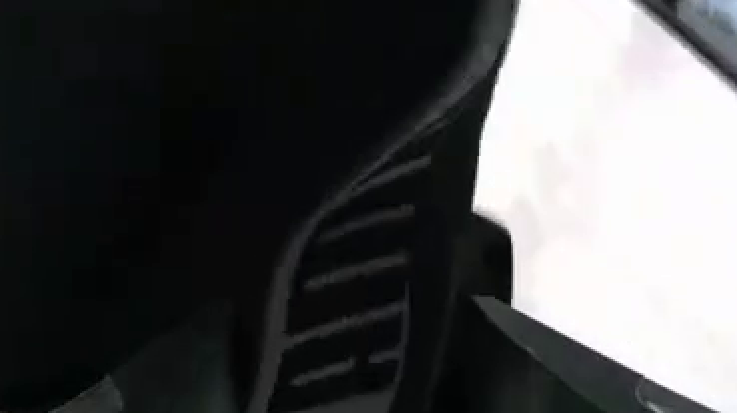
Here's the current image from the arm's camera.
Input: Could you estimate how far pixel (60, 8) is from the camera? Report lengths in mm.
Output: 99 millimetres
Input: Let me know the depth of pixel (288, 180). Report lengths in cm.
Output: 9.9 centimetres
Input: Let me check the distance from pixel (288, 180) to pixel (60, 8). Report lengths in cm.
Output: 4.6 centimetres
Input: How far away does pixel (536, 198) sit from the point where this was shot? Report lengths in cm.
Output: 24.9 centimetres
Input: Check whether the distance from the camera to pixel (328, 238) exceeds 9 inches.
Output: no
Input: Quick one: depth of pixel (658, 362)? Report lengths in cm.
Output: 20.5 centimetres
